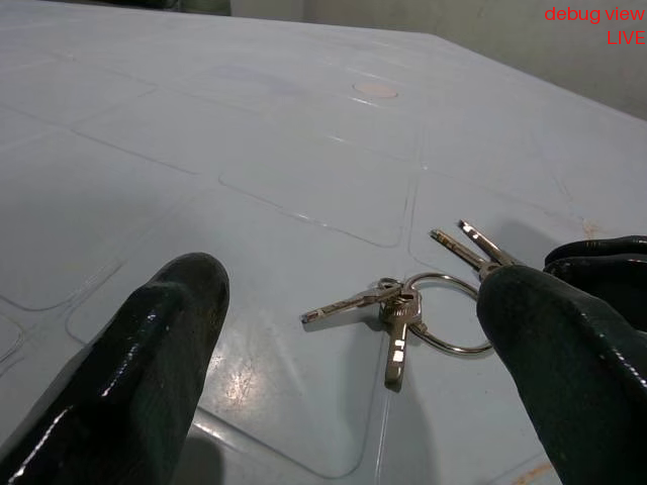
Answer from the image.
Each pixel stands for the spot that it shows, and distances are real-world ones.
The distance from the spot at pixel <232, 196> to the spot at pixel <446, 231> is 11.0 centimeters.
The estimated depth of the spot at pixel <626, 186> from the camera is 30.1 centimeters.
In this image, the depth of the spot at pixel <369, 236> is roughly 19.5 centimeters.
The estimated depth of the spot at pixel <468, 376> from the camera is 13.5 centimeters.
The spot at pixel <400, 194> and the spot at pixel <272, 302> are 11.4 centimeters apart.
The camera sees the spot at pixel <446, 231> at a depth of 20.8 centimeters.
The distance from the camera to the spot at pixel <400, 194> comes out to 23.4 centimeters.
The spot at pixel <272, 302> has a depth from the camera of 15.1 centimeters.
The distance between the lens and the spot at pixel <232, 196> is 20.8 centimeters.
